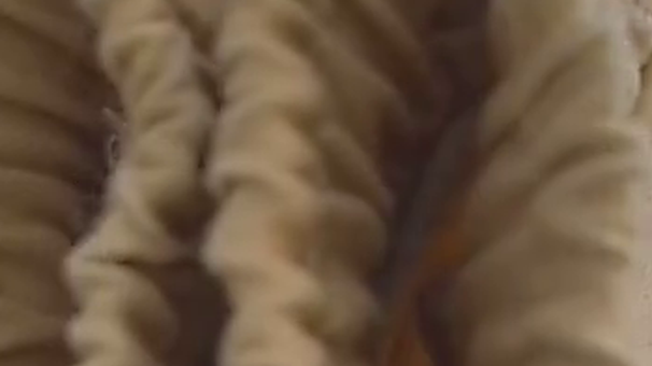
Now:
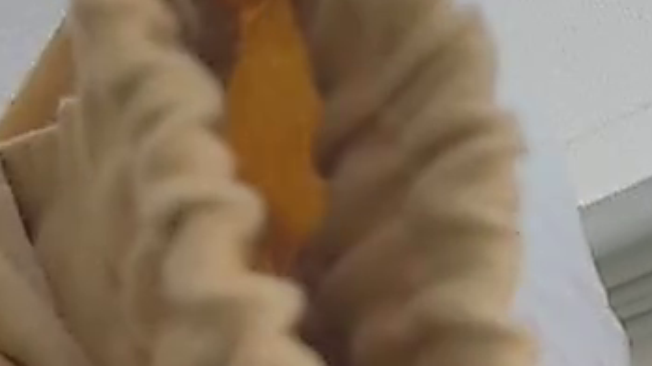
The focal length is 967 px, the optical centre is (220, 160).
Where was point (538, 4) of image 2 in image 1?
out of view
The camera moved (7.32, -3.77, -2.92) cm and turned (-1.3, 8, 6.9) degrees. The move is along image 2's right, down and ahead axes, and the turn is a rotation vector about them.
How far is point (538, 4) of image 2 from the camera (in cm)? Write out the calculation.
Same point in image 1: out of view, so can't triangulate
Estimated depth ≈ 150.4 cm
